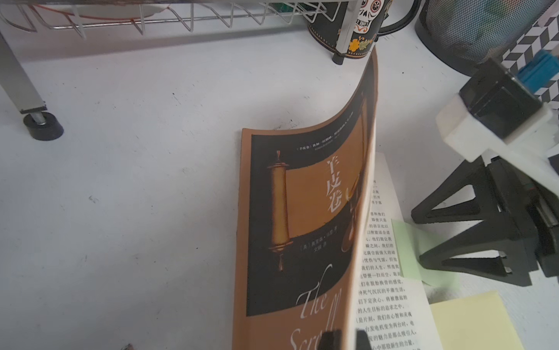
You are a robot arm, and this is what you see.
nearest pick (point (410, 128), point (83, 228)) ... Point (83, 228)
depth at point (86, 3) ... 17 cm
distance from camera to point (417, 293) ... 20 cm
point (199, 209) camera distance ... 20 cm
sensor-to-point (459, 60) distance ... 44 cm
